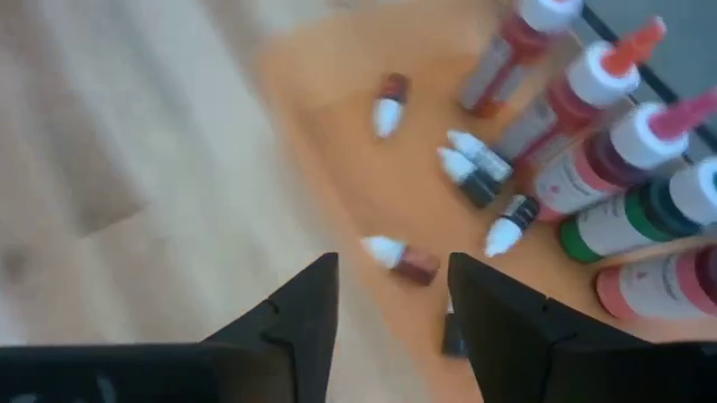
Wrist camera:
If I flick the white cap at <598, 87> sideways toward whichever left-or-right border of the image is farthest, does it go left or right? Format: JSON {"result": "left"}
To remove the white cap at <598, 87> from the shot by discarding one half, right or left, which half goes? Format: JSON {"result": "right"}
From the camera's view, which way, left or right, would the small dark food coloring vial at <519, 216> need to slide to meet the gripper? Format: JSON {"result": "left"}
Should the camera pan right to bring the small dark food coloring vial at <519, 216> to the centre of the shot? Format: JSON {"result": "yes"}
